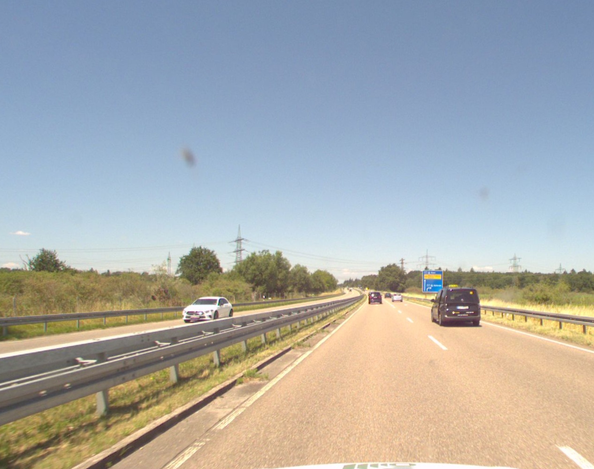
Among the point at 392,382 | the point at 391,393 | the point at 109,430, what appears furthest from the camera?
the point at 392,382

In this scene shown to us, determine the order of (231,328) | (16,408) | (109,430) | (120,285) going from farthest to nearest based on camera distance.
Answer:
(120,285), (231,328), (109,430), (16,408)

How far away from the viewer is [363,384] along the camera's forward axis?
282 inches

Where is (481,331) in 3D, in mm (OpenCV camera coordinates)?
(7035, 3558, 16128)

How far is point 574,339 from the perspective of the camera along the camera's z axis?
40.5 ft

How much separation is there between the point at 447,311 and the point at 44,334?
52.7 ft

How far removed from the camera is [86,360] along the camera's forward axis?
6140 millimetres

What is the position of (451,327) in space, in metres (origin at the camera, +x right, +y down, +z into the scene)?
(6.52, 3.80, 18.00)

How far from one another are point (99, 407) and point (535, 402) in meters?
5.73

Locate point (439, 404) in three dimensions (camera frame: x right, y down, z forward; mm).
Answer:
(1903, 2222, 5642)

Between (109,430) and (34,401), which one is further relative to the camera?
(109,430)

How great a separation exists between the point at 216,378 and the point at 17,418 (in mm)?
3591

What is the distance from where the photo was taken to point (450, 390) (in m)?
6.44

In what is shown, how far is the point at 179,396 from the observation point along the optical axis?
646 centimetres

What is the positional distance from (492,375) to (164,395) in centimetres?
540

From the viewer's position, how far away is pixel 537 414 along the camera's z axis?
5.01 m

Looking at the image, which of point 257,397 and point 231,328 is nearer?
point 257,397

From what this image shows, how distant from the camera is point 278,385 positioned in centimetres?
752

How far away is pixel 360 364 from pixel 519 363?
3360mm

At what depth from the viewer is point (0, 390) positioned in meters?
4.96

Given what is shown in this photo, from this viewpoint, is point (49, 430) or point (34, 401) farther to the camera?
point (49, 430)

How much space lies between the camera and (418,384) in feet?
23.2

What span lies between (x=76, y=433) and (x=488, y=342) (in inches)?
425
